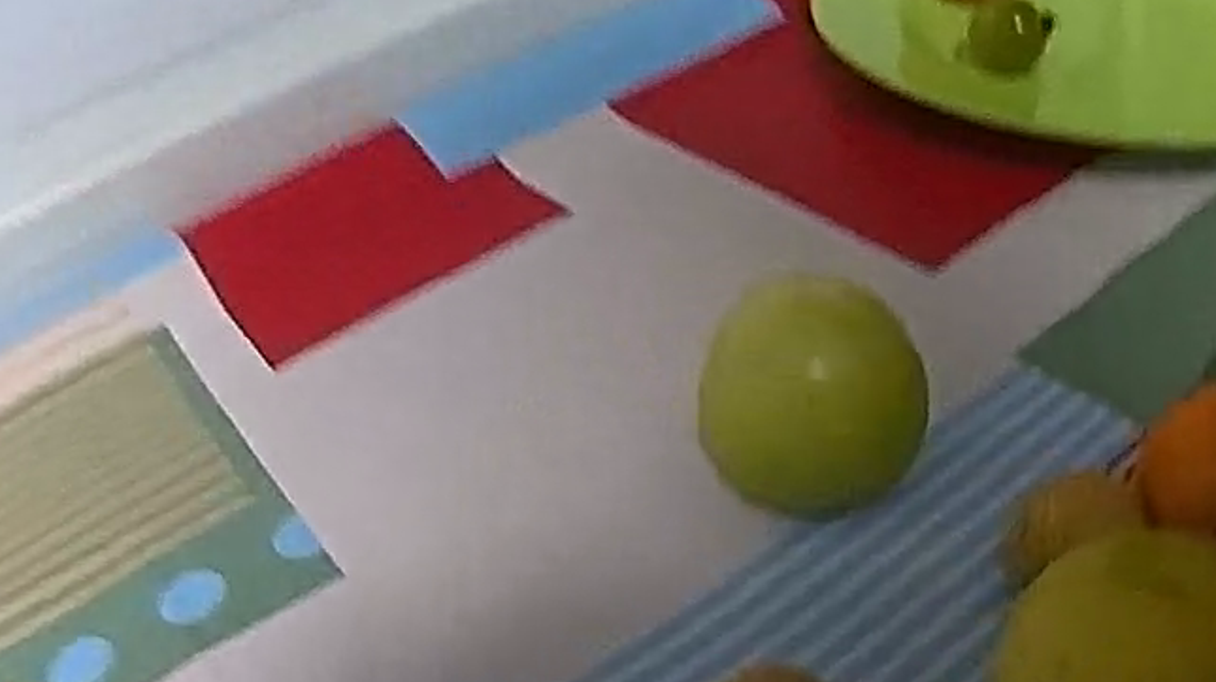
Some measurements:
To move the big green fruit at [817, 379] toward the middle of the image, do I slide it right or left? Answer: Left
If you push the green plate at [1194, 38] toward the centre of the photo, on which side of it are you, left or right? Answer: Right
With the camera turning leftward, would whatever is at the centre of the current view leave the shot earlier or later than the big green fruit at [817, 379]? Answer: Later
Which way should the camera turn, left or right, for the green plate at [1194, 38] to leave the frame before whatever is at the centre of the current view does? Answer: Left
